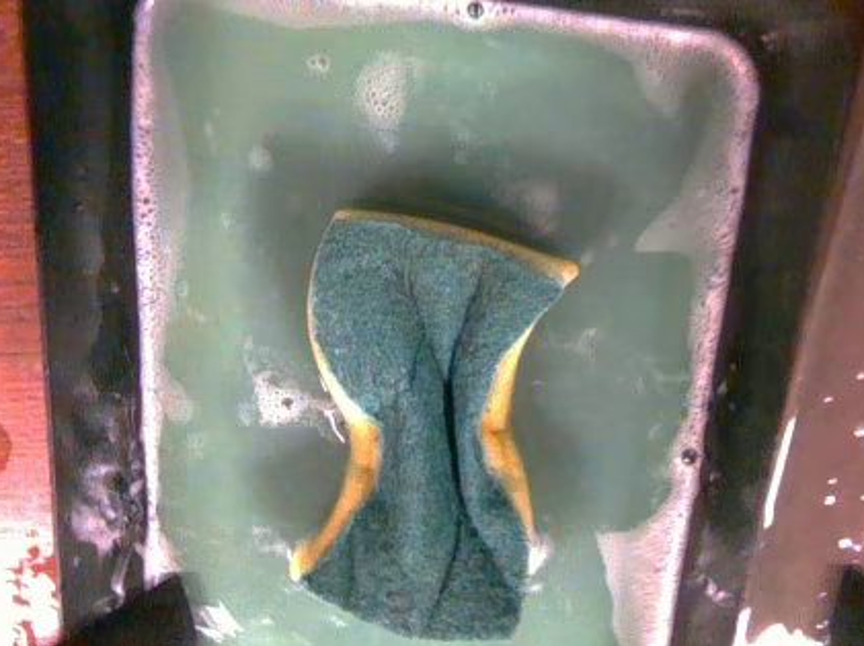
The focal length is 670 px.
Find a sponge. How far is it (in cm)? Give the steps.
Location: (423, 421)
Opposite edges: (397, 632), (449, 224)
Size in the image = sqrt((449 - 397)^2 + (632 - 224)^2) = 411 px
Physical size ≈ 11.8 cm
Depth = focal length * physical size / size in the image = 670 * 11.8 / 411 = 19.2 cm
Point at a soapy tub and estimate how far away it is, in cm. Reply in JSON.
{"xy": [748, 122], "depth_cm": 19.7}
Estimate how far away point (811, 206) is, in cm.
20.7
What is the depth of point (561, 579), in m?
0.224
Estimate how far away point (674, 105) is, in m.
0.194
